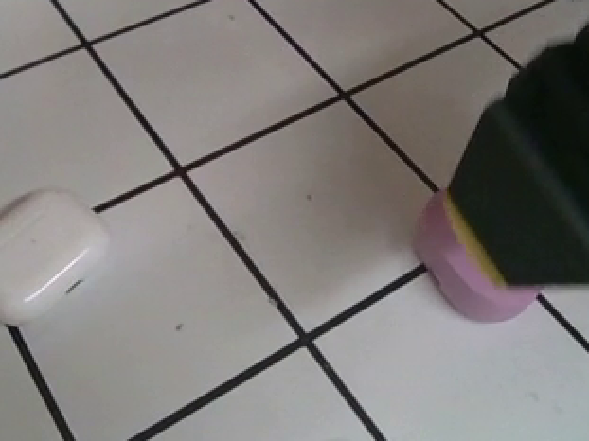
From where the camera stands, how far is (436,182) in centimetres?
37.0

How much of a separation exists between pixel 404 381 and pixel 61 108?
0.679ft

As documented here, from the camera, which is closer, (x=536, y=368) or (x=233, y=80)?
(x=536, y=368)

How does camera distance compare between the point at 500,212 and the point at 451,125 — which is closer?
the point at 500,212

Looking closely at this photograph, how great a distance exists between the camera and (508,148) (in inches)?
8.75

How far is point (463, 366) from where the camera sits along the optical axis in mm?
317

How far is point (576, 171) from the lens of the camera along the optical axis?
21.5cm

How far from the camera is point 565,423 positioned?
31.0 centimetres

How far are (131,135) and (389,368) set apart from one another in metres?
0.162

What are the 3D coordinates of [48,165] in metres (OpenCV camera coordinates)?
(-0.116, -0.026, 0.344)

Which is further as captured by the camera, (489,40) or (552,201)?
(489,40)

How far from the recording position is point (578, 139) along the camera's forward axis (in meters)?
0.213

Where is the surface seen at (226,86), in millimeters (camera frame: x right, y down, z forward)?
(-36, -71, 387)

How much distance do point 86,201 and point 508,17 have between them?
27.1 centimetres

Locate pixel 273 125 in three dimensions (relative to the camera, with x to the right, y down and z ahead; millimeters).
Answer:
(-11, -48, 377)

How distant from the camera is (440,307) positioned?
0.331 m

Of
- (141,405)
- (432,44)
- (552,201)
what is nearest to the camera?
(552,201)

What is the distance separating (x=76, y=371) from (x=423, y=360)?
13.9 centimetres

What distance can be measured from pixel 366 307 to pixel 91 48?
20.1 cm

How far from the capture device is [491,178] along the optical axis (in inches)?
9.13

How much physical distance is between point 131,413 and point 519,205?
161 millimetres

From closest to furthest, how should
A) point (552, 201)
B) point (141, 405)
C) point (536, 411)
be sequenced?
point (552, 201), point (141, 405), point (536, 411)

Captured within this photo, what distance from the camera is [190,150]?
0.361 meters
